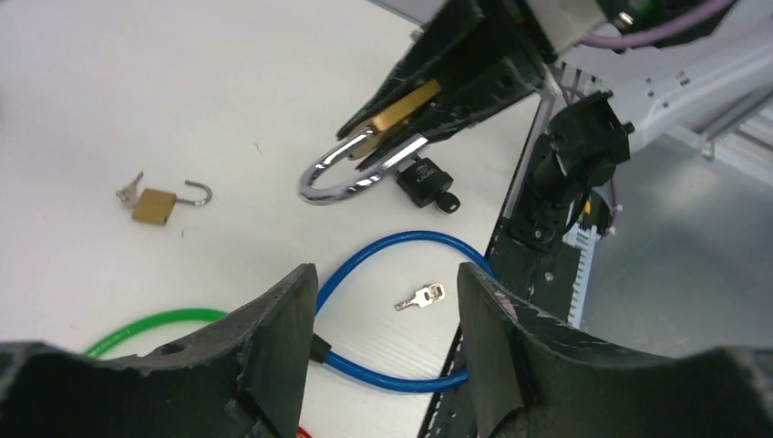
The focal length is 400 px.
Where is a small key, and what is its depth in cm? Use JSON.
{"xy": [430, 294], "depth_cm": 43.6}
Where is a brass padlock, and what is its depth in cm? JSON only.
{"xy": [154, 204], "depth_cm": 41.0}
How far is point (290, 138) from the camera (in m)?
0.50
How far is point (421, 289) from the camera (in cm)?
43.8
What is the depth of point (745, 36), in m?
0.38
